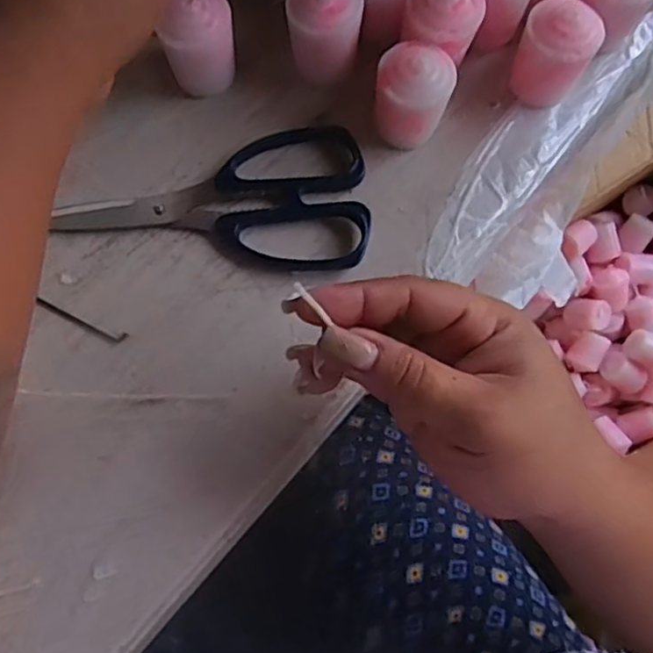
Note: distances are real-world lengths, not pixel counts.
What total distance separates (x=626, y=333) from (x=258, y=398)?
0.609m

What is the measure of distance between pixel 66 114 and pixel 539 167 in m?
0.242

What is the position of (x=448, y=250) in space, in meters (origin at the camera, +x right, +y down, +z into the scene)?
(0.062, -0.038, 0.330)

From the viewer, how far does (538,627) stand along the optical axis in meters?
0.384

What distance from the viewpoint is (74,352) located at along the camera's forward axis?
0.993 ft

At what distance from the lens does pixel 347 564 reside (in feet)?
1.394

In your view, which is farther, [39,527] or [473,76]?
[473,76]

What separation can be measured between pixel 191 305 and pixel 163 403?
50 millimetres

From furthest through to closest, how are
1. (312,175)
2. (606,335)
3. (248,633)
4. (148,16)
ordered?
(606,335), (248,633), (312,175), (148,16)

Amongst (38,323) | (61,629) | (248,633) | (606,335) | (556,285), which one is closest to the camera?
(61,629)

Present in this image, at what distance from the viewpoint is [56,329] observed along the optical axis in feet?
1.002

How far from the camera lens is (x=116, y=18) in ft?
0.687

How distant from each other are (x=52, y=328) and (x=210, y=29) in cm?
16.6

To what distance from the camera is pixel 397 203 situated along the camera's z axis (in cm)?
33.9

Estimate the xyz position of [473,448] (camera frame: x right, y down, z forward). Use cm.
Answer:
(5.1, 4.3, 21.9)

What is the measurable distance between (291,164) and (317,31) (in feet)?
0.211

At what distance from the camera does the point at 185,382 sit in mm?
301

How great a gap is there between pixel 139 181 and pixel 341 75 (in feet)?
0.401

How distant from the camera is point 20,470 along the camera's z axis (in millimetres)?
283

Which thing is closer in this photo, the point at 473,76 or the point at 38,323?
the point at 38,323

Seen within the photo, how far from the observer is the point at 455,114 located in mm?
355

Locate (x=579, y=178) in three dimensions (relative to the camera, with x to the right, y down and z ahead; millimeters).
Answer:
(210, -122, 544)

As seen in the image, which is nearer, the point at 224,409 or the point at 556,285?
the point at 224,409
